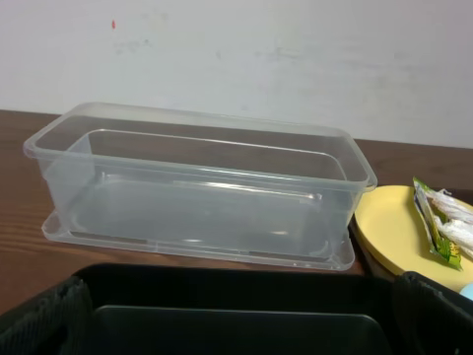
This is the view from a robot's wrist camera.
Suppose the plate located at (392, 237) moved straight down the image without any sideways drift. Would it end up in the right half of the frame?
Yes
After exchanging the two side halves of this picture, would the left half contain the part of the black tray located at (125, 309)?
No
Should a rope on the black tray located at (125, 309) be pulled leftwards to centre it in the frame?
No
